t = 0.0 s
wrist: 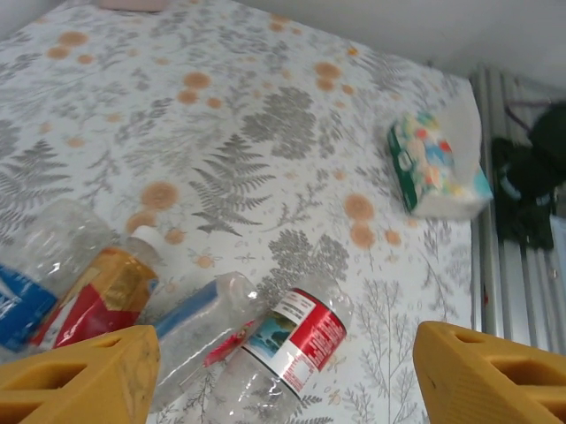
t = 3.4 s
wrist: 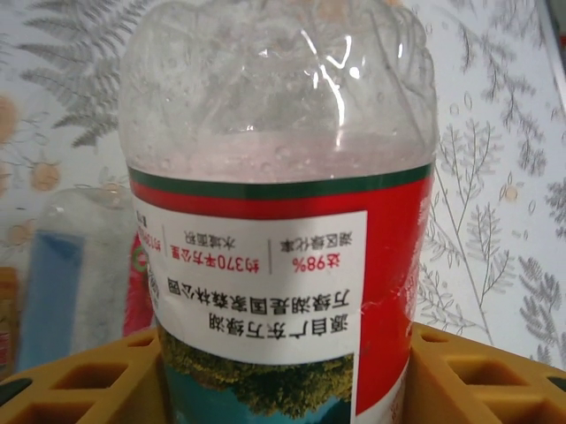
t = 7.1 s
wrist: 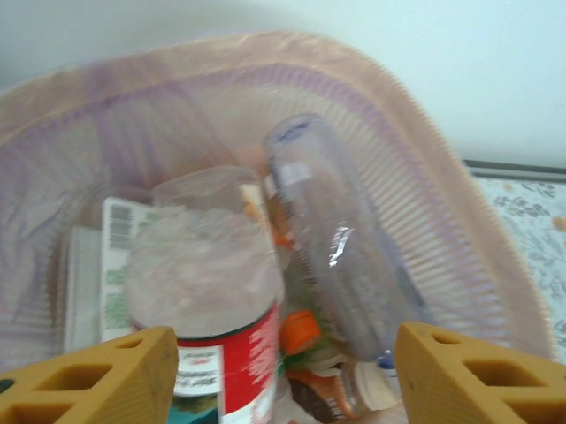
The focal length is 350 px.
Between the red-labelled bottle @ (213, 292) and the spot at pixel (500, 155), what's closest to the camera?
The red-labelled bottle @ (213, 292).
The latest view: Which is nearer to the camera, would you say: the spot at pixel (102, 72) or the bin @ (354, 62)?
The spot at pixel (102, 72).
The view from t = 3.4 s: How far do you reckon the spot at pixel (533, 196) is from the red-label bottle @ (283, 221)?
Roughly 22 cm.
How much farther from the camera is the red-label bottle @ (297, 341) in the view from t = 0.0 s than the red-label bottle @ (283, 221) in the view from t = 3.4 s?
22 cm.
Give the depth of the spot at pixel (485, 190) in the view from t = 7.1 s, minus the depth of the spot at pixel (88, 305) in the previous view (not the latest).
37 cm.
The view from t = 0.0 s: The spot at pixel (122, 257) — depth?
Roughly 29 cm.
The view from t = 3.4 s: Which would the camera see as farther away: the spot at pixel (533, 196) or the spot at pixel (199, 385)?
The spot at pixel (533, 196).
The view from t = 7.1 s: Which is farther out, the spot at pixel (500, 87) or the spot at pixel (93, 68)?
The spot at pixel (500, 87).
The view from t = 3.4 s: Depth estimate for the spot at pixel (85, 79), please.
Roughly 23 cm.
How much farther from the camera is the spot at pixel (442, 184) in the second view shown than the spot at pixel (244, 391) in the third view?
8 cm.
